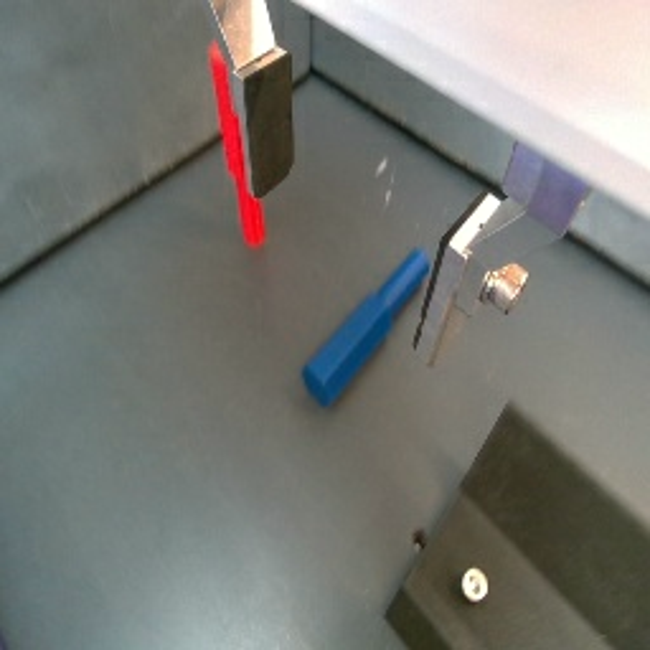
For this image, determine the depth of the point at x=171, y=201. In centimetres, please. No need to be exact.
30cm
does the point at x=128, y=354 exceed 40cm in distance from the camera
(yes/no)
no
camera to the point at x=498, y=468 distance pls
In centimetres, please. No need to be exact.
18cm
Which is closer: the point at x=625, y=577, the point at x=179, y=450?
the point at x=625, y=577
